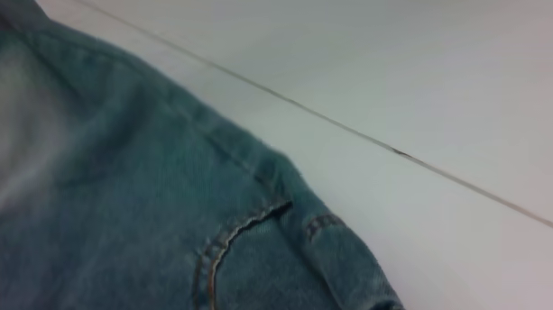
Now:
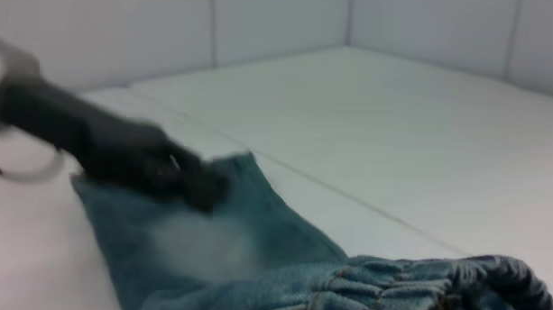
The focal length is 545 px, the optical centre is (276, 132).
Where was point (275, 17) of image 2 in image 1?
out of view
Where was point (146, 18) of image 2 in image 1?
out of view
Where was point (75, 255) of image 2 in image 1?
out of view
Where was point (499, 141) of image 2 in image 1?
out of view
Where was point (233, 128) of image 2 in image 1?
[103, 2]
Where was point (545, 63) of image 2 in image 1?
out of view
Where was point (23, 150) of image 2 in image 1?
out of view
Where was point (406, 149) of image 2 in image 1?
[300, 15]
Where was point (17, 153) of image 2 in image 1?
out of view
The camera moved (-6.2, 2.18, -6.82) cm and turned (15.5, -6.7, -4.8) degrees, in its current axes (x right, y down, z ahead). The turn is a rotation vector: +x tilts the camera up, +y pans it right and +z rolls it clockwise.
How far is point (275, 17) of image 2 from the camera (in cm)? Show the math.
Match in image 1: out of view, so can't triangulate
Depth by eye ~ 111.1 cm
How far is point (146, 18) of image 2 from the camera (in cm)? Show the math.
Match in image 1: out of view, so can't triangulate
Depth by eye ~ 94.0 cm
